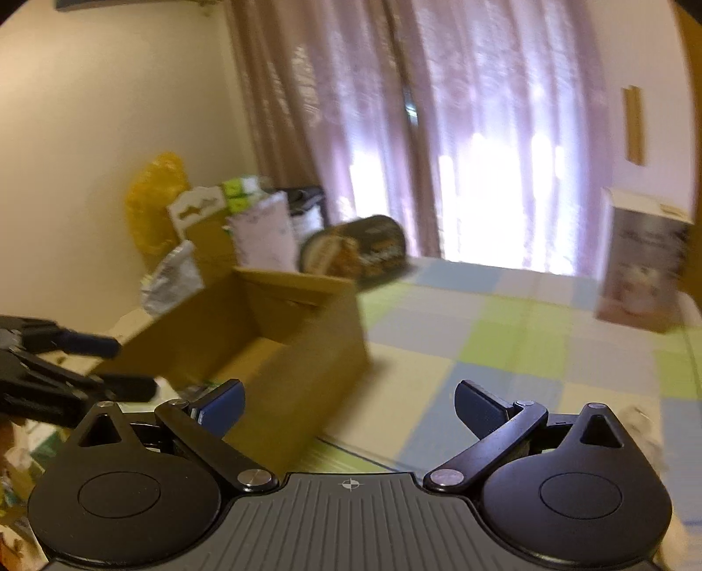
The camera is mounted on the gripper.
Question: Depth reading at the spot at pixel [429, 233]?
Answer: The camera is 148.1 centimetres from the spot at pixel [429, 233].

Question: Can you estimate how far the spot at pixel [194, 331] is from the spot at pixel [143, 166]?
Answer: They're about 151.4 centimetres apart.

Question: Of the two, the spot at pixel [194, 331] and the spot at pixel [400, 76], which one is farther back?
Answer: The spot at pixel [400, 76] is the more distant one.

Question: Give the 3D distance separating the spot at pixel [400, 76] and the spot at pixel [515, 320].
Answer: The distance is about 122.5 centimetres.

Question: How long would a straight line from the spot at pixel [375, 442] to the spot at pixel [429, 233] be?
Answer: Approximately 130.0 centimetres.

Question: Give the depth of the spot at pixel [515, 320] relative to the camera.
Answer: Roughly 44.6 centimetres.

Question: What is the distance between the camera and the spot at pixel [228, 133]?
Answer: It's roughly 177.2 centimetres from the lens.

